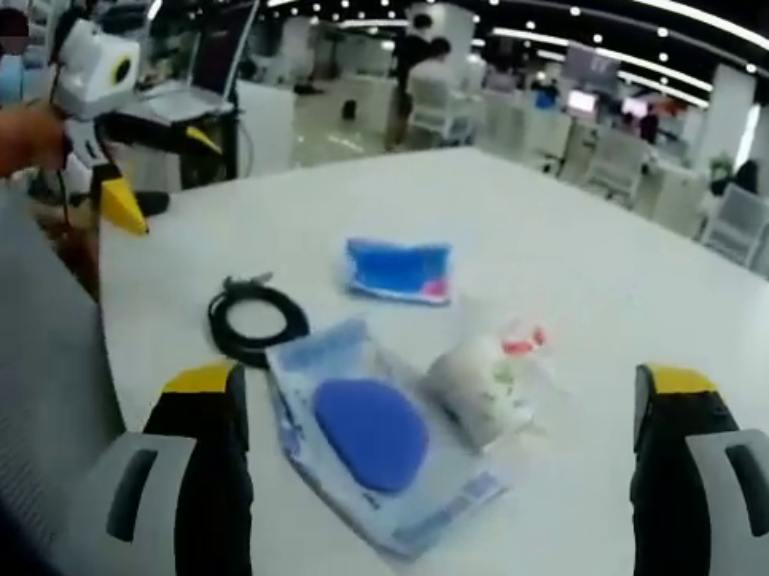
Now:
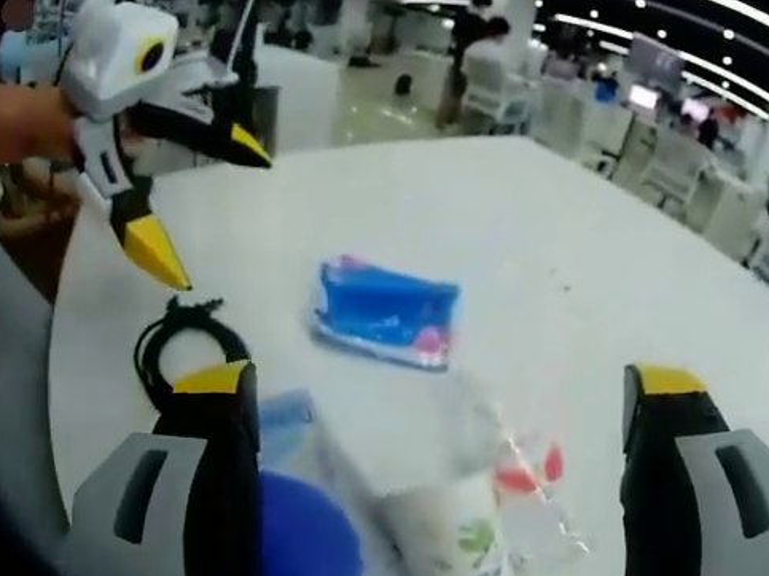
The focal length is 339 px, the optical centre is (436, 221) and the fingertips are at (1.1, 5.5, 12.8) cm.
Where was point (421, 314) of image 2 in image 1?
[424, 269]
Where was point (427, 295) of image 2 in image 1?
[428, 253]
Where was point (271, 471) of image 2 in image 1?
[341, 378]
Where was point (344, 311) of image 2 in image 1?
[368, 271]
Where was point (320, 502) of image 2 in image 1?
[386, 391]
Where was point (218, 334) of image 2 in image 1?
[273, 298]
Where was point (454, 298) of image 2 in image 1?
[448, 254]
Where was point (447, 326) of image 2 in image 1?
[444, 276]
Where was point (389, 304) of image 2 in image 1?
[401, 264]
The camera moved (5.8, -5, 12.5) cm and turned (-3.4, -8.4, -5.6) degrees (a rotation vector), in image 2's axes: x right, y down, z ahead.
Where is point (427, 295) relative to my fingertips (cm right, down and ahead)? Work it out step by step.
Same point in image 1: (428, 253)
Lens distortion: small
Without the rotation = (428, 253) rotated by (3.4, 8.4, 5.6) degrees = (476, 234)
Disparity in y = 234 - 295 = -61 px
Pixels from centre = 234 - 221 = 13 px
Depth = (focal length * move down - pixels from centre * move ahead) / disparity = (339 * (-5) - 13 * 12.5) / (-61) = (-1695 - 162.5) / (-61) = -1857.5 / (-61) = 30.5 cm
Right of the camera = (x - centre x) * depth / focal length = (427 - 436) * 30.5 / 339 = -0.8 cm
Down from the camera = (y - centre y) * depth / focal length = (295 - 221) * 30.5 / 339 = 6.7 cm
From the fingertips = (right, down, depth) - fingertips = (-0.8, 6.7, 30.5) - (1.1, 5.5, 12.8) = (-1.9, 1.2, 17.7) cm
If I closed now, would that point be between the fingertips? no
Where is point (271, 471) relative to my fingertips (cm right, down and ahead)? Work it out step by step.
Same point in image 1: (341, 378)
Lens distortion: too large to triangulate
Estimated depth ~ 15.7 cm
Right of the camera ~ -10.9 cm
Down from the camera ~ 16.5 cm
From the fingertips = (right, down, depth) - fingertips = (-10.9, 16.5, 15.7) - (1.1, 5.5, 12.8) = (-12.0, 11.0, 2.9) cm
If I closed now, would that point be between the fingertips? no
